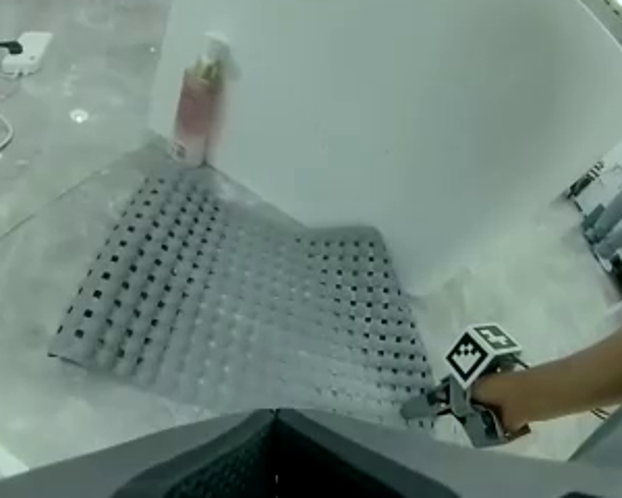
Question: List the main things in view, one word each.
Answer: Mat, bottle, hand, gripper, markers

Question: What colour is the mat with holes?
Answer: The mat is grey.

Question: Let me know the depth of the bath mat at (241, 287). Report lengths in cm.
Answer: 48.1 cm from the camera.

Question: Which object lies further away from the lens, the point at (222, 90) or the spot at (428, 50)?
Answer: The point at (222, 90) lies farther out.

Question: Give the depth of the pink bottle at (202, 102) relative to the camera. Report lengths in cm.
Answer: Approximately 49.6 cm.

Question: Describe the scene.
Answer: A bumpy grey mat with rows of small holes lies on a pale surface, with a pinkish bottle by its far edge and a large, plain white surface behind it. On the right, a person's hand holds a gripper with black-and-white markers at the corner of the mat. The dark edge of the camera's own gripper shows along the bottom.

